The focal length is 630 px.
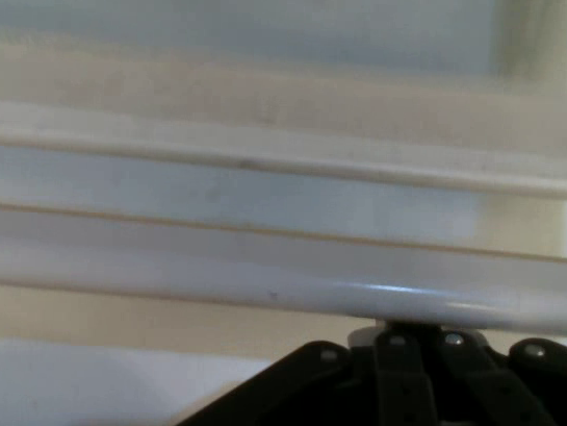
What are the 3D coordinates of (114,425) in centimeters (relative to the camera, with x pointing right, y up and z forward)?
(-7.3, -9.3, 27.7)

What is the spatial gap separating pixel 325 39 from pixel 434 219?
0.105m

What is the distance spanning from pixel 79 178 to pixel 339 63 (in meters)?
0.138

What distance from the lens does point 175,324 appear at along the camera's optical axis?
0.950 feet

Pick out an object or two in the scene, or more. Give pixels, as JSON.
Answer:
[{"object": "handle bar", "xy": [288, 275]}]

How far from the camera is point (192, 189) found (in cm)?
29.7

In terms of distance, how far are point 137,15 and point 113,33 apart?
0.015 meters

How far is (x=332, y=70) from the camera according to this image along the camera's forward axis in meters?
0.312

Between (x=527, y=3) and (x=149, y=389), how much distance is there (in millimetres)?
257

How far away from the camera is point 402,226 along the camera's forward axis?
29.9cm

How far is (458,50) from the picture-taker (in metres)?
0.317

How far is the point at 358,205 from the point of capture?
297 millimetres

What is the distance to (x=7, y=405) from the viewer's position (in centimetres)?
27.8

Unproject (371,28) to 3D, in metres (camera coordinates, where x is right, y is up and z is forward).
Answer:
(0.045, 0.093, 0.319)

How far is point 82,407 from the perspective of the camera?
0.279m
